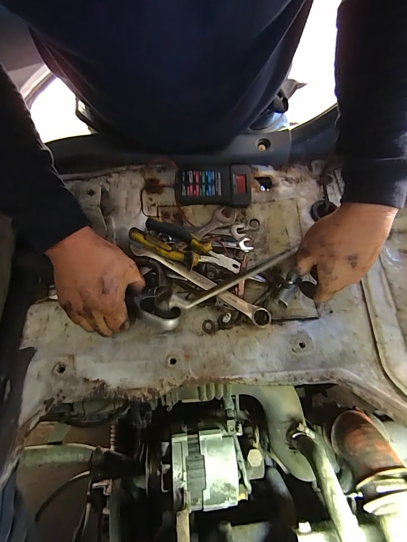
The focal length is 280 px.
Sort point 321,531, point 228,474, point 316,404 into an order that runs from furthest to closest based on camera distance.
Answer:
point 316,404, point 228,474, point 321,531

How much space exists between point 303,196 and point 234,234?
138 millimetres

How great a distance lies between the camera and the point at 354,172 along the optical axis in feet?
1.017

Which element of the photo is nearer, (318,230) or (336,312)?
(318,230)

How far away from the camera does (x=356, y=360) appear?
0.383 meters

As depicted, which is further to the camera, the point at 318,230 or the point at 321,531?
the point at 321,531

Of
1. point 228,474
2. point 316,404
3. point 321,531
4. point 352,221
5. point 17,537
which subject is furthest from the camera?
point 316,404

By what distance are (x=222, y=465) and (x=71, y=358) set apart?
0.315 meters

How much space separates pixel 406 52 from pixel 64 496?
3.212 feet

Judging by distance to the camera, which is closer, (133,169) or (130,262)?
(130,262)

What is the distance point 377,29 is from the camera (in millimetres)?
267

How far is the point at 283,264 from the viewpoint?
437 mm

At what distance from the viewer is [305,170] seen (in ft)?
1.645

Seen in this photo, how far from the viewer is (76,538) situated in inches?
25.26

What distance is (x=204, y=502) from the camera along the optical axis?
1.519ft

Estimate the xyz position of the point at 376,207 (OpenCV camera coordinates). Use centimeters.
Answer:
(17.4, -6.4, 28.6)

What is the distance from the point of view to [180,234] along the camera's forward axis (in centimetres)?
43.9

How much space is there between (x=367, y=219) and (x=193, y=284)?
0.233 metres

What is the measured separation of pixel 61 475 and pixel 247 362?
2.917 feet

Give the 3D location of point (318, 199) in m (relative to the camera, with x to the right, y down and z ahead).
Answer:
(0.191, -0.120, 0.476)

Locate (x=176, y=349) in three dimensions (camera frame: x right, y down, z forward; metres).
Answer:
(-0.035, 0.102, 0.371)

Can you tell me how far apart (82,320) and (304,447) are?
0.359 meters

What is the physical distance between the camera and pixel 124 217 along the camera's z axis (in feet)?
1.434
